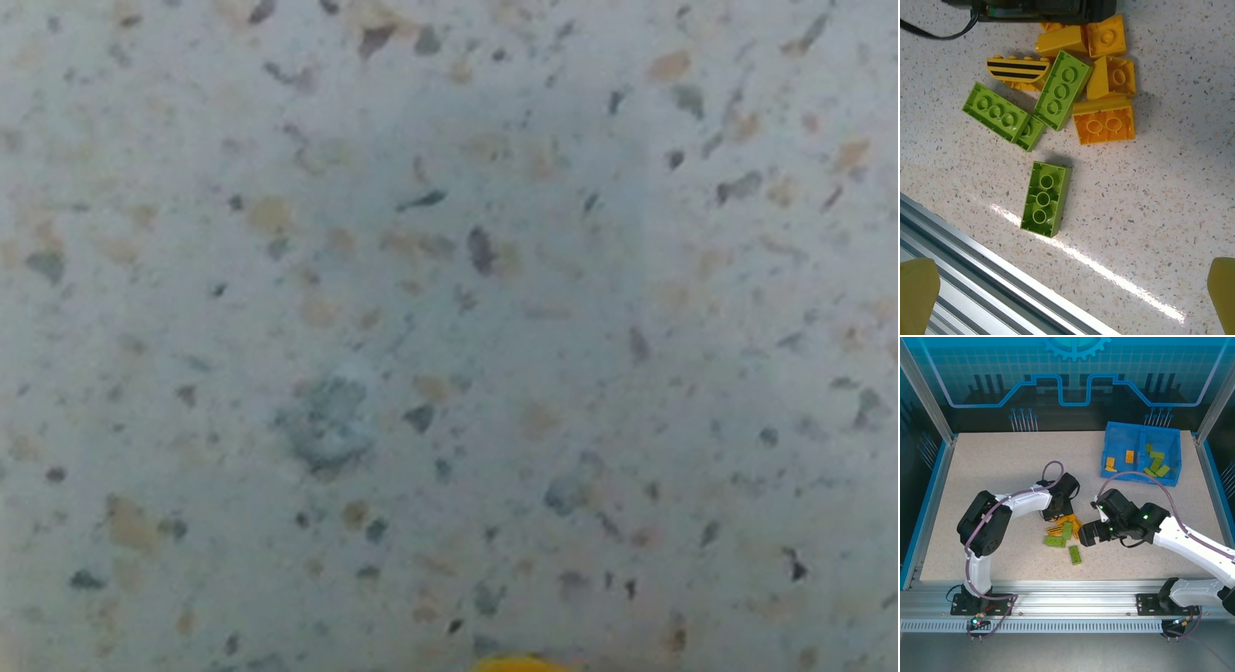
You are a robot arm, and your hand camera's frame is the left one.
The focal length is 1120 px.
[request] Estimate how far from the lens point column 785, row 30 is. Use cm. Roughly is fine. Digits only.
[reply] 9
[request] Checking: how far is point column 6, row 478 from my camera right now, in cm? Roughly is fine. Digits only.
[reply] 10
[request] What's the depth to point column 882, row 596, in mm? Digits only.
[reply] 96
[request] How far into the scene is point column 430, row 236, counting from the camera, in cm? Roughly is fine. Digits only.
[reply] 9
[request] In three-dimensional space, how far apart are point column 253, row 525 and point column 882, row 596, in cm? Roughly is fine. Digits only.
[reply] 6
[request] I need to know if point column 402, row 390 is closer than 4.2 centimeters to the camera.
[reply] no
